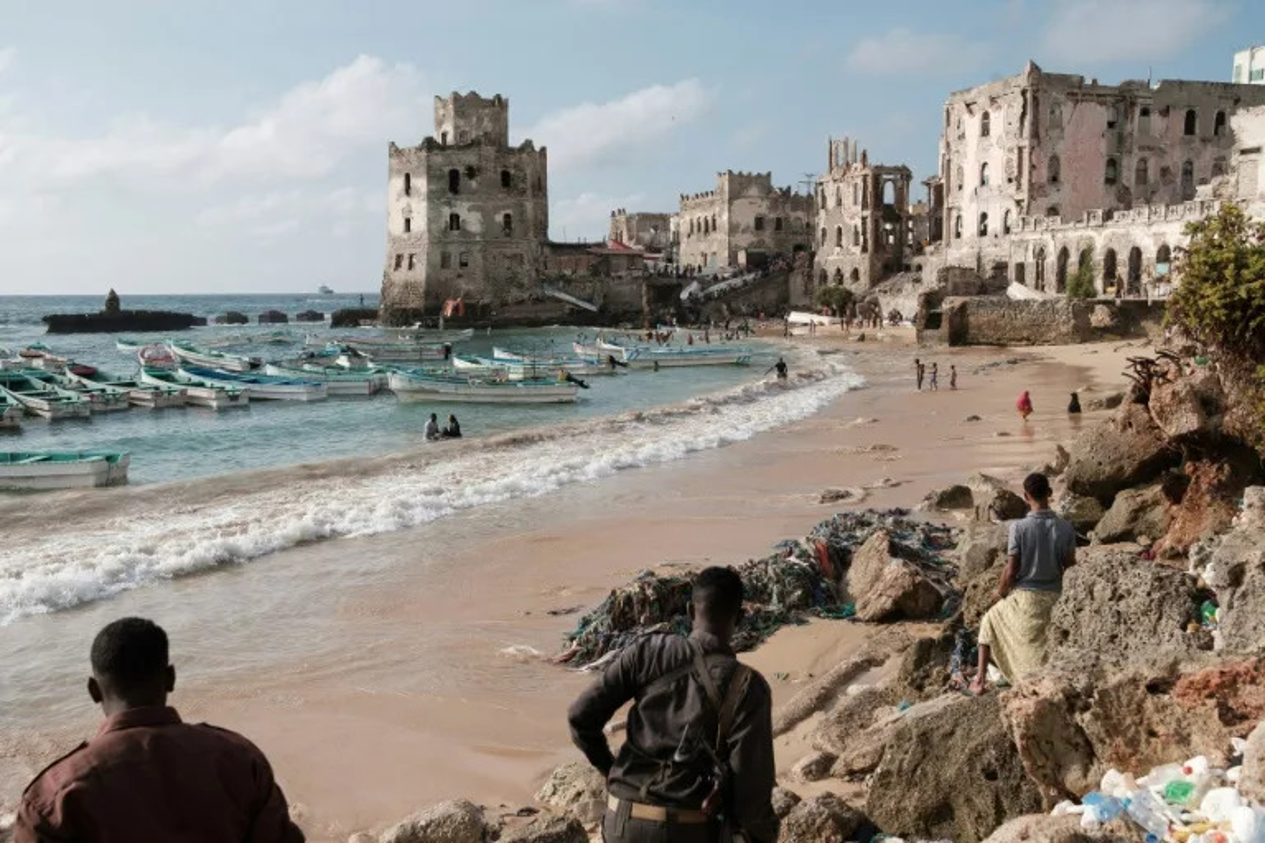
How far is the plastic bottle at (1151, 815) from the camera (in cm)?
435.2
